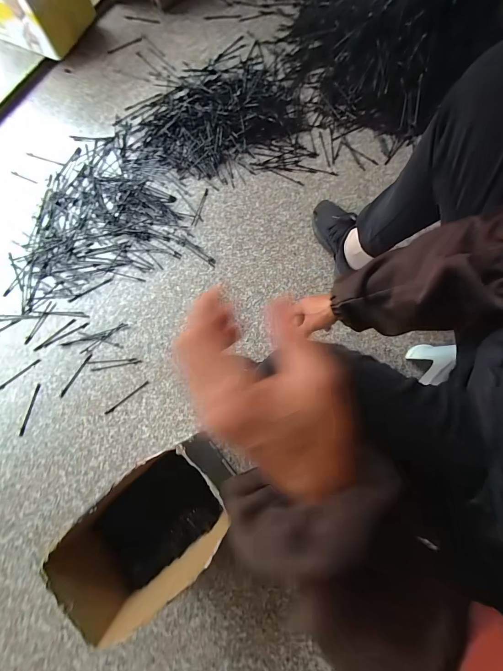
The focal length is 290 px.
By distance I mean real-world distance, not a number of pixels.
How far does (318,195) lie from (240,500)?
78.7 cm

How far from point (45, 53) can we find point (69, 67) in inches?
2.56

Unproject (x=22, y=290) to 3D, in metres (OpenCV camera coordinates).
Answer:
(-0.560, -0.109, 0.711)

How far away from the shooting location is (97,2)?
89.0 cm

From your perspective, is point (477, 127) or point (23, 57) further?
point (23, 57)

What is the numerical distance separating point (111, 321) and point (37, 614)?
588 millimetres

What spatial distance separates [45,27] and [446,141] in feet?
3.558

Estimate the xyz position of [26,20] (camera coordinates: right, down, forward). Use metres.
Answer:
(-0.587, -0.821, 0.759)

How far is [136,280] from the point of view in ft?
2.370

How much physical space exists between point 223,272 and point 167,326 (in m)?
0.193

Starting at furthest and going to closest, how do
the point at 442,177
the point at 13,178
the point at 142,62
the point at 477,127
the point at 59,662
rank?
the point at 142,62 > the point at 13,178 > the point at 59,662 > the point at 442,177 > the point at 477,127

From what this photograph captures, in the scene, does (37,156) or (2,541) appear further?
(37,156)

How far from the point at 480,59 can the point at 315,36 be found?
788 mm

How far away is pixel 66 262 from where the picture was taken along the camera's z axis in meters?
0.728

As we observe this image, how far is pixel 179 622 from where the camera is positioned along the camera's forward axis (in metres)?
0.566

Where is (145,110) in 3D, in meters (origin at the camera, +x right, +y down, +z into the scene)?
(-0.301, -0.638, 0.824)

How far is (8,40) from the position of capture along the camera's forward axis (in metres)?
0.821

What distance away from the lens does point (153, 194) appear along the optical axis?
2.501 ft

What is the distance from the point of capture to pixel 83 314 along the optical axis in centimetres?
70.2

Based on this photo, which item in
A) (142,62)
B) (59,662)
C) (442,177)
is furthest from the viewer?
(142,62)

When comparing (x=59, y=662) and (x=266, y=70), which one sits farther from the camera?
(x=266, y=70)

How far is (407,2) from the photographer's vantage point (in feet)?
2.254

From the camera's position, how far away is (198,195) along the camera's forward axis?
773 millimetres
